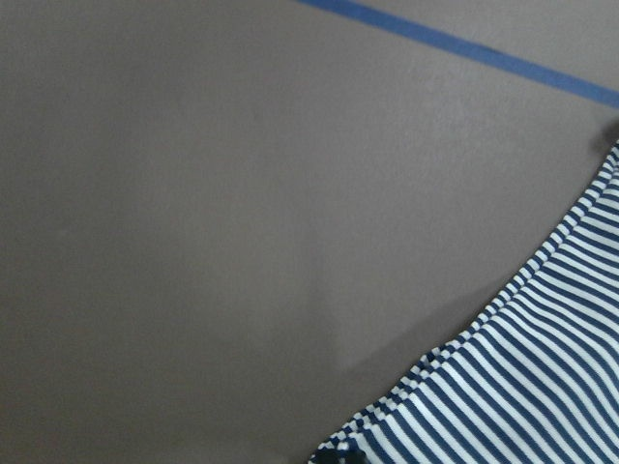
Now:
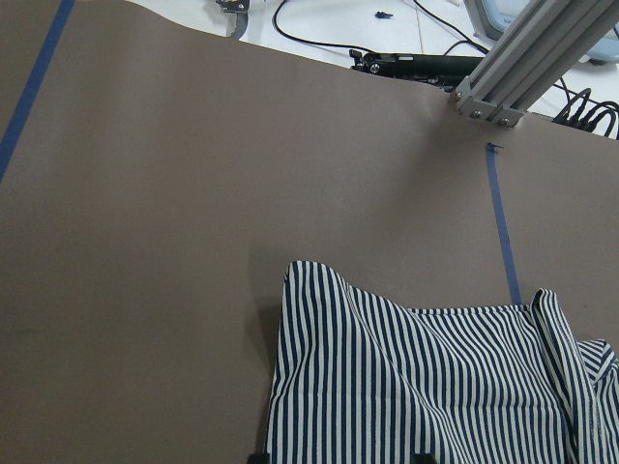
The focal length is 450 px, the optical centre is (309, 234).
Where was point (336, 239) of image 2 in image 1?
out of view
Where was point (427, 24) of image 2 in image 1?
out of view
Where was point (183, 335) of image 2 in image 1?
out of view
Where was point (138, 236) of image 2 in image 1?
out of view
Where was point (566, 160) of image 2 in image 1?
out of view
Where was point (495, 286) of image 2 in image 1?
out of view
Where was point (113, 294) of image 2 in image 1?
out of view
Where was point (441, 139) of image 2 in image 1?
out of view
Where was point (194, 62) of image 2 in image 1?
out of view
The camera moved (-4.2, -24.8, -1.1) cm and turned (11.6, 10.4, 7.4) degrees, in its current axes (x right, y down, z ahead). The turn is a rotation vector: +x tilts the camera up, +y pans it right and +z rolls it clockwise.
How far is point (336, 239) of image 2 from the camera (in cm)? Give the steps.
Match in image 1: out of view, so can't triangulate
Depth by eye ≈ 35.3 cm
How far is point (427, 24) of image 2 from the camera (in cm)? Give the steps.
Match in image 1: out of view, so can't triangulate
Depth by eye ≈ 69.7 cm
